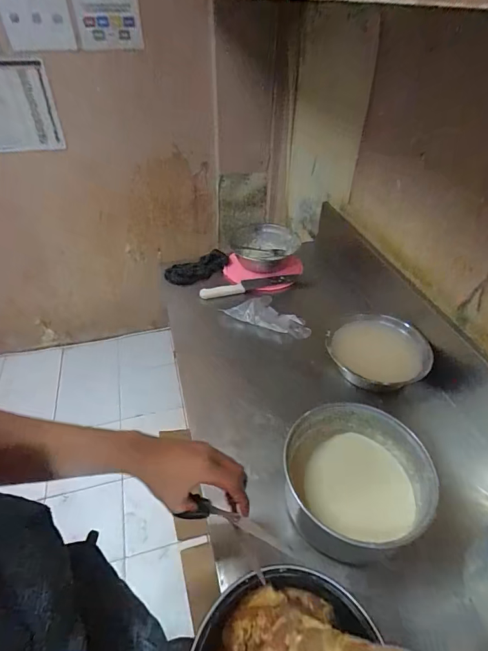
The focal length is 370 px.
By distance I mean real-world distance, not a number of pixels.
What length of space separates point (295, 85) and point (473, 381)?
3.186ft

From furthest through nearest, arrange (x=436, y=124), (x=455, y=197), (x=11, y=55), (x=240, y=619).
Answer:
(x=11, y=55) → (x=455, y=197) → (x=436, y=124) → (x=240, y=619)

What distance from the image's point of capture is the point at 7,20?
4.366 feet

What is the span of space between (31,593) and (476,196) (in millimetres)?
965

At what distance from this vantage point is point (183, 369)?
110.6 cm

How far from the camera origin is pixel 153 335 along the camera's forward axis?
233.7cm

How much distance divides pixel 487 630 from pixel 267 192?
161.3 centimetres

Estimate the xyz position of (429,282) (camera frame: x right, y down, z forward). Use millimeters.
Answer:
(441, -102, 874)

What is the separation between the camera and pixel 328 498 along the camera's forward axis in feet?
1.972

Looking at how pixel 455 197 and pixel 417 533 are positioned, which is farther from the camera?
pixel 455 197

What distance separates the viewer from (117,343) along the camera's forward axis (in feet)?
7.641

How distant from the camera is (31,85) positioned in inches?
54.64

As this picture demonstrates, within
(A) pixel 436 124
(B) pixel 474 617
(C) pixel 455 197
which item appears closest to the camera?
(B) pixel 474 617

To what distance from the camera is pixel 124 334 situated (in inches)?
89.72

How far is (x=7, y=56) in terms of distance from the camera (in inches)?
52.18

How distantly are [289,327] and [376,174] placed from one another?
1.478 ft

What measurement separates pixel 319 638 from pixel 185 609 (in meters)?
1.047

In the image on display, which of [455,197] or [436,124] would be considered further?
[455,197]

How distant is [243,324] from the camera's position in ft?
3.404

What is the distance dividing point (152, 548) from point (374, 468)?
1119 millimetres

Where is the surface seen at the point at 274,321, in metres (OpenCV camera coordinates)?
(0.083, -0.010, 1.021)

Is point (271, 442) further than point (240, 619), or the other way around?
point (271, 442)

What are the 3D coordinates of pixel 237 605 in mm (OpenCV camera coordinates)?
(-8, 363, 477)
